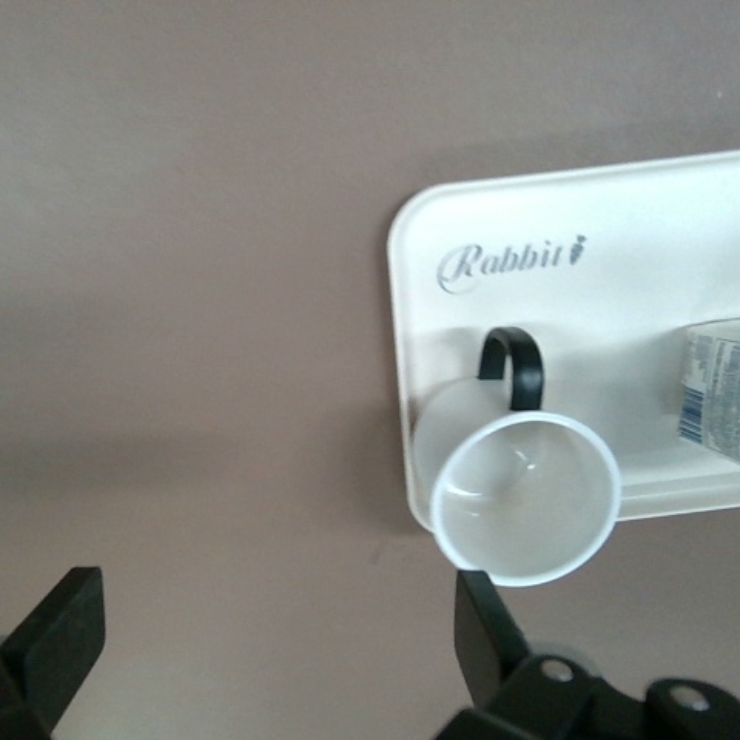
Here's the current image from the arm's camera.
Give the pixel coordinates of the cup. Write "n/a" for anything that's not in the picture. 526,494
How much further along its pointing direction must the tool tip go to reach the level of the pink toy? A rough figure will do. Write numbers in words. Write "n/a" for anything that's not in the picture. n/a
